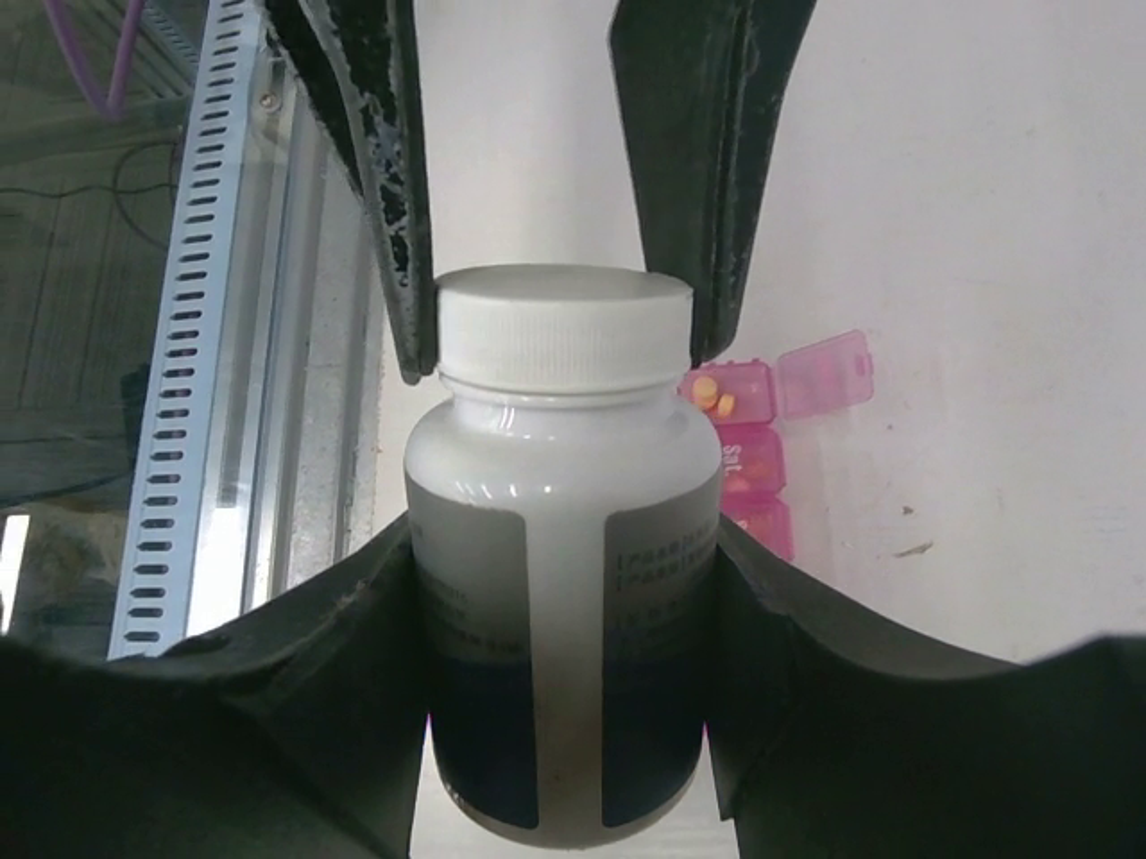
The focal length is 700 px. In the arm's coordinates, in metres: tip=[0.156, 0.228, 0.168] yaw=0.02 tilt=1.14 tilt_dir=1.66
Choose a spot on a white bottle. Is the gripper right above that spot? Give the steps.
White bottle: pixel (563, 482)
Where the gripper would land: (569, 516)
Gap right in the image ≈ 0.009 m
Gap up in the image ≈ -0.004 m
Image right, in the arm's axes = (cos(yaw), sin(yaw)) = (cos(0.02), sin(0.02)) = (1.000, 0.020)
Image up, in the arm's axes = (-sin(yaw), cos(yaw)) = (-0.020, 1.000)
Move = gap right * image right + gap up * image up = 0.009 * (1.000, 0.020) + (-0.004) * (-0.020, 1.000) = (0.009, -0.004) m
Target = tip + move = (0.156, 0.228) + (0.009, -0.004) = (0.165, 0.224) m
Distance to move = sqrt(0.009^2 + (-0.004)^2) = 0.010 m
Lined up (within 0.02 m)? 0.010 < 0.02, so yes
